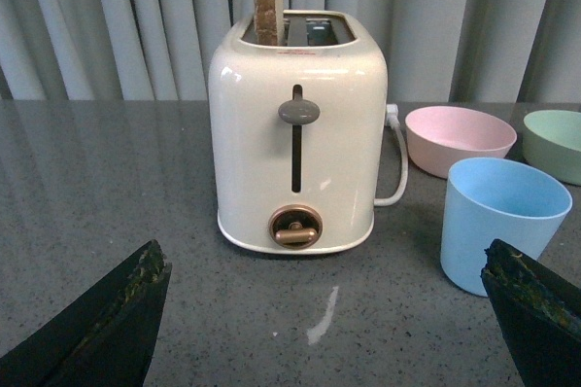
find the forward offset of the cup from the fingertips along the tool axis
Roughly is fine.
Projected onto the approach axis, the distance from the fingertips to the cup comes to 0.17 m.
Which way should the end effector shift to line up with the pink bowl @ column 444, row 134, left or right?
Compared with the jaws, the pink bowl is off to the right.
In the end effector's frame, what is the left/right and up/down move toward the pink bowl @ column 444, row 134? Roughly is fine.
The sideways and vertical offset from the gripper's axis to the pink bowl @ column 444, row 134 is 0.20 m to the right and 0.14 m down.
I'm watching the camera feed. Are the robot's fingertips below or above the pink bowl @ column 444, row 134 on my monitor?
In the camera image, the robot's fingertips are below the pink bowl @ column 444, row 134.
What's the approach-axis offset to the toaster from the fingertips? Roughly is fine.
Moving straight along its axis, the tool tip reaches the level of the toaster after 0.13 m.
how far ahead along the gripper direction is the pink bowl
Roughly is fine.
The approach depth from the fingertips to the pink bowl is about 0.37 m.
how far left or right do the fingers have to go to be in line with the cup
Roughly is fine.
Compared with the fingertips, the cup sits off to the side by 0.16 m to the right.
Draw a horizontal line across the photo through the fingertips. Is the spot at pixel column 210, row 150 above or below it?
The spot at pixel column 210, row 150 appears above the fingertips in the photo.
